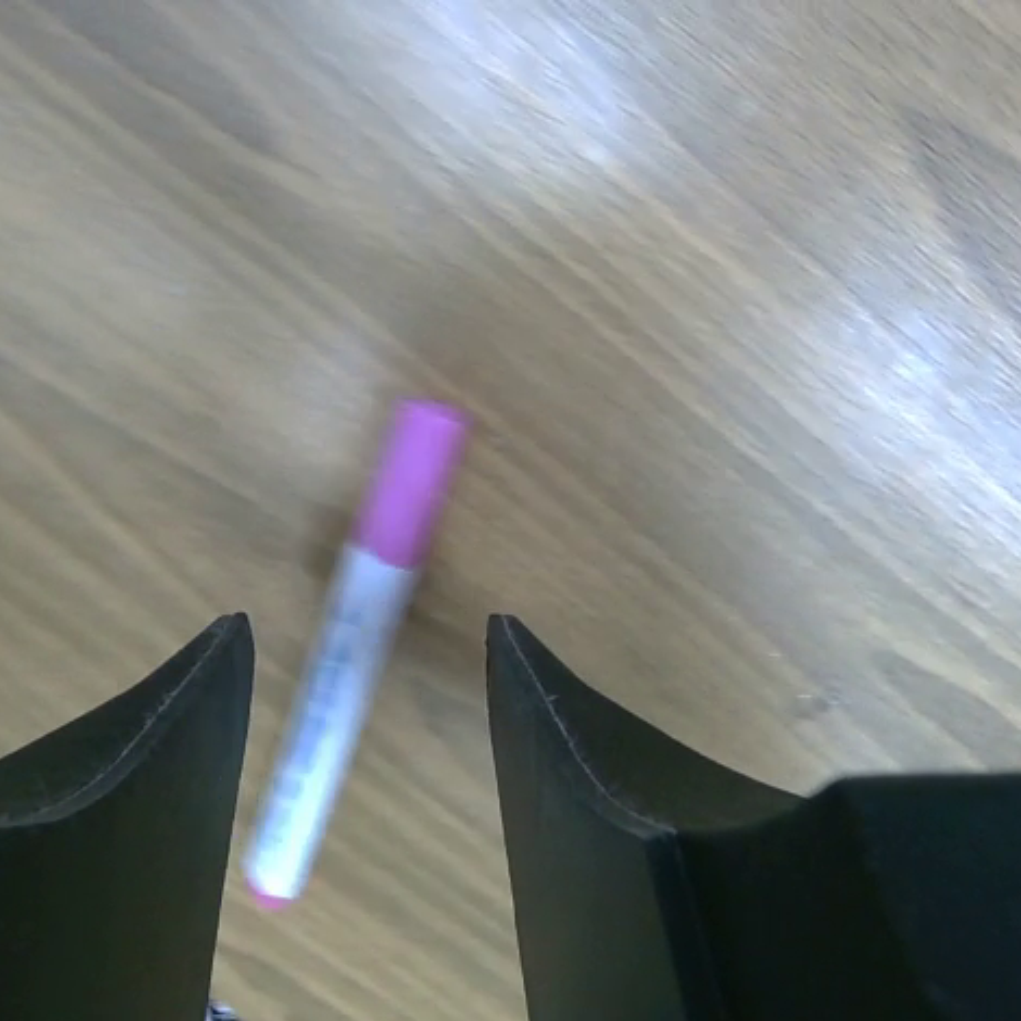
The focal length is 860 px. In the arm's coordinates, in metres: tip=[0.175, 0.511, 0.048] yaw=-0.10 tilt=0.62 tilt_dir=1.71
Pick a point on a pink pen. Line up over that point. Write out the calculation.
Pink pen: pixel (379, 570)
Going straight down, the gripper lands at: (390, 594)
Offset right in the picture ≈ -0.002 m
Offset up in the picture ≈ 0.005 m
Picture right, in the arm's axes = (cos(yaw), sin(yaw)) = (cos(-0.10), sin(-0.10)) = (0.995, -0.100)
Picture up, in the arm's axes = (-sin(yaw), cos(yaw)) = (0.100, 0.995)
Move = offset right × picture right + offset up × picture up = -0.002 × (0.995, -0.100) + 0.005 × (0.100, 0.995) = (-0.001, 0.005) m
Target = tip + move = (0.175, 0.511) + (-0.001, 0.005) = (0.174, 0.516) m
Length of the move = √((-0.001)² + 0.005²) = 0.005 m
Lined up before the move (within 0.02 m)? 0.005 < 0.02, so yes
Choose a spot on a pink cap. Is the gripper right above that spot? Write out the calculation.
Pink cap: pixel (426, 433)
Going straight down, the gripper lands at: (390, 594)
Offset right in the picture ≈ 0.007 m
Offset up in the picture ≈ 0.032 m
Picture right, in the arm's axes = (cos(yaw), sin(yaw)) = (cos(-0.10), sin(-0.10)) = (0.995, -0.100)
Picture up, in the arm's axes = (-sin(yaw), cos(yaw)) = (0.100, 0.995)
Move = offset right × picture right + offset up × picture up = 0.007 × (0.995, -0.100) + 0.032 × (0.100, 0.995) = (0.010, 0.031) m
Target = tip + move = (0.175, 0.511) + (0.010, 0.031) = (0.185, 0.542) m
Length of the move = √(0.010² + 0.031²) = 0.033 m
Lined up (within 0.02 m)? 0.033 ≥ 0.02, so no
